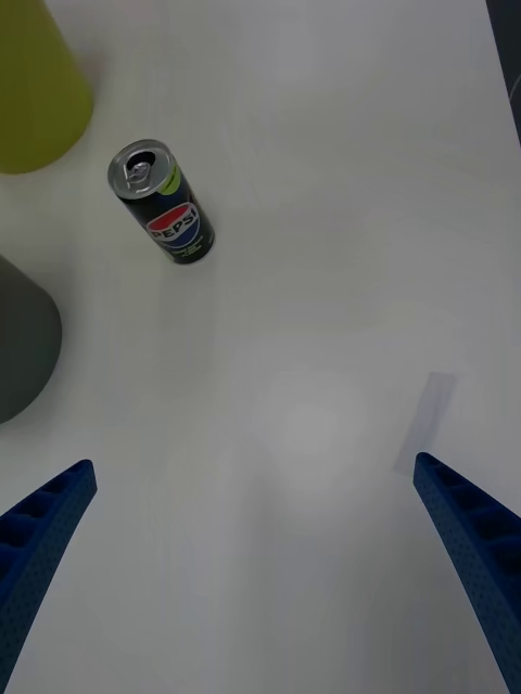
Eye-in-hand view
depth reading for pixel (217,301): 384mm
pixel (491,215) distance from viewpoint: 356mm
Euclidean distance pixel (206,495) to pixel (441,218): 303mm
